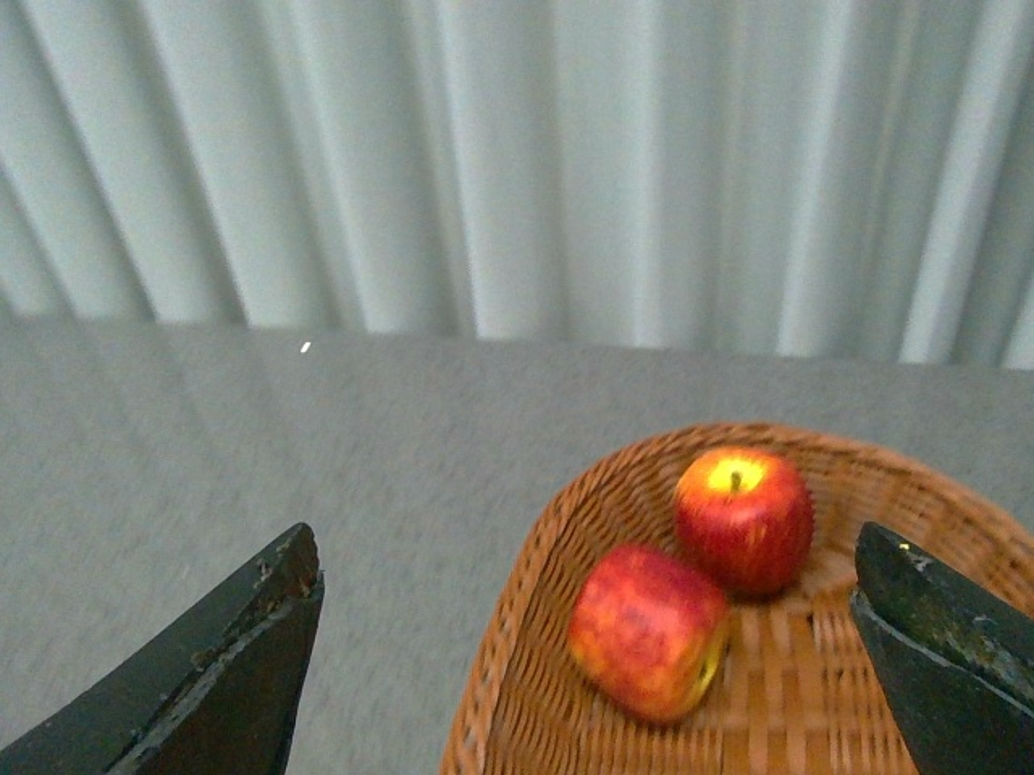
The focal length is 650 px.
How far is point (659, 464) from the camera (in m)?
0.375
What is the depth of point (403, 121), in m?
0.596
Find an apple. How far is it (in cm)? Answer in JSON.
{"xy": [648, 630], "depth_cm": 25.8}
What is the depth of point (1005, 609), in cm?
7.8
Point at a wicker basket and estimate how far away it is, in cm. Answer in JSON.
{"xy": [795, 703], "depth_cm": 28.9}
